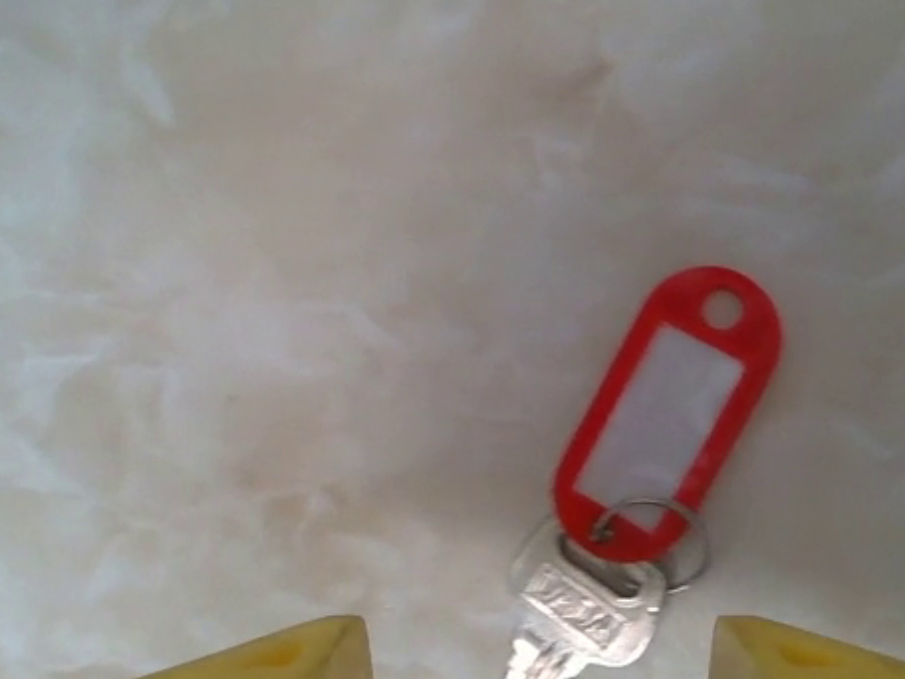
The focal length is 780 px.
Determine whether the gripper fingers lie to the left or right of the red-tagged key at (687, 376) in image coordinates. left
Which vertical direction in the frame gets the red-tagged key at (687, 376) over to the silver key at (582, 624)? down
